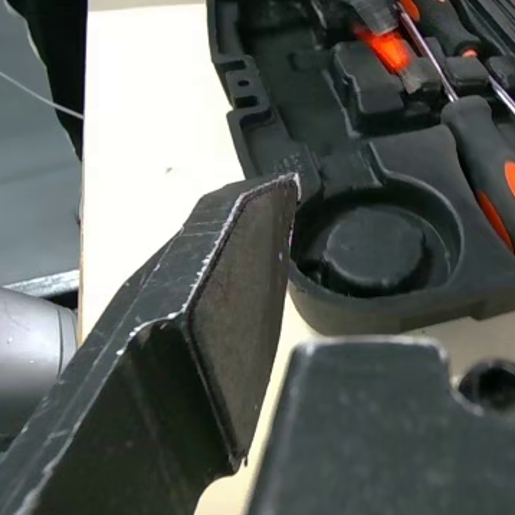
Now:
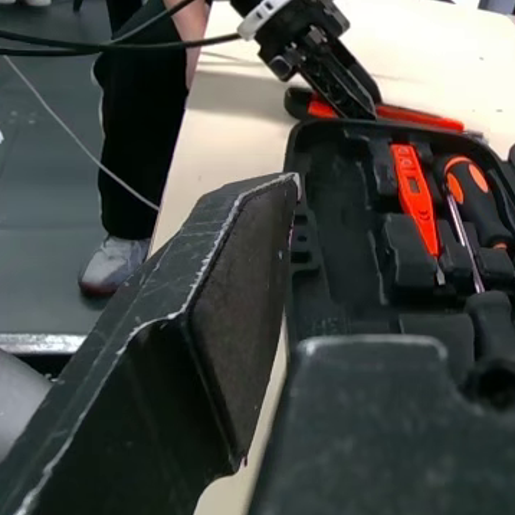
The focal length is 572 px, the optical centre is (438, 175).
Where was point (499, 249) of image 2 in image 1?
[469, 57]
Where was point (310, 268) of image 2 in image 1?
[258, 111]
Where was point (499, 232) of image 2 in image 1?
[465, 39]
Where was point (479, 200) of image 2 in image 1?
[437, 12]
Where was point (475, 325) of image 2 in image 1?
[454, 134]
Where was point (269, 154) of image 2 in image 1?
[195, 16]
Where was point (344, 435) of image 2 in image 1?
on the gripper
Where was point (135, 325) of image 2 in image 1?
on the gripper
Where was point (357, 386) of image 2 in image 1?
on the gripper
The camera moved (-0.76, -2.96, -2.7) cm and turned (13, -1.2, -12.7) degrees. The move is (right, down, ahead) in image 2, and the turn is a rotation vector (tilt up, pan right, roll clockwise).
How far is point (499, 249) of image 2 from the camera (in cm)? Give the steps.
Match in image 1: (469, 57)
Lens distortion: small
With the camera's turn undone = (469, 57) rotated by (-13, 1.2, 12.7) degrees = (491, 198)
Shift in y = 198 − 249 = -51 px
Pixels from centre = 198 − 175 = 23 px
Depth = (focal length × move down − pixels from centre × move ahead) ÷ shift = (572 × (-2.96) − 23 × (-2.7)) ÷ (-51) = (-1693.12 − (-62.1)) ÷ (-51) = -1631.02 ÷ (-51) = 32.0 cm
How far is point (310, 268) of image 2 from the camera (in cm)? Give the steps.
Match in image 1: (258, 111)
Lens distortion: small
With the camera's turn undone = (258, 111) rotated by (-13, 1.2, 12.7) degrees = (276, 204)
Shift in y = 204 − 268 = -64 px
Pixels from centre = 204 − 175 = 29 px
Depth = (focal length × move down − pixels from centre × move ahead) ÷ shift = (572 × (-2.96) − 29 × (-2.7)) ÷ (-64) = (-1693.12 − (-78.3)) ÷ (-64) = -1614.82 ÷ (-64) = 25.2 cm
